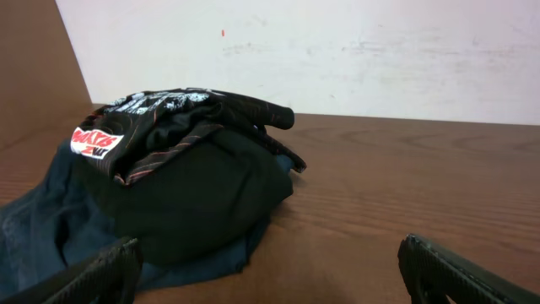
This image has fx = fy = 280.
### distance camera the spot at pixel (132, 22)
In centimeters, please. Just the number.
57.3

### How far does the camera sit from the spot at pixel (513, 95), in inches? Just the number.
21.5

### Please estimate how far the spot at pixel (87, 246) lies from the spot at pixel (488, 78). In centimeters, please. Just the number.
69.7

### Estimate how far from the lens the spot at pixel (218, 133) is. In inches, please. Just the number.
9.9

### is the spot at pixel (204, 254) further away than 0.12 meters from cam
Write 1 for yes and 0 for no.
1

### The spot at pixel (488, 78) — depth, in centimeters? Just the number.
53.6

